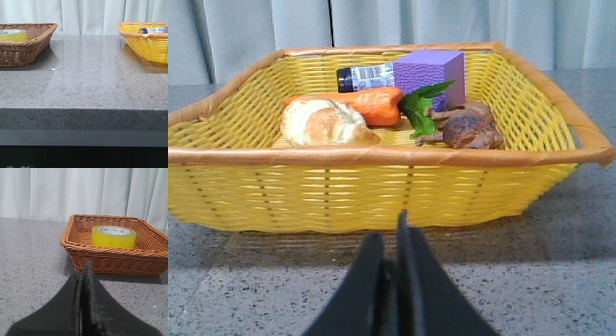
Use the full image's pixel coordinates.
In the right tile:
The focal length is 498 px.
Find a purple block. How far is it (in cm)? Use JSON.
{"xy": [431, 73], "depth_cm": 51.5}
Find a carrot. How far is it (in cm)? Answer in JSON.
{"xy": [369, 104], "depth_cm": 50.9}
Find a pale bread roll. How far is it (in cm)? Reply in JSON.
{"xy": [325, 123], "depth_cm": 42.2}
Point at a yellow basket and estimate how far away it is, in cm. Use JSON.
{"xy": [349, 190], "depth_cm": 27.7}
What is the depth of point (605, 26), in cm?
74.4
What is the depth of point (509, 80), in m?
0.490
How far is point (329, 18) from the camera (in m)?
0.751
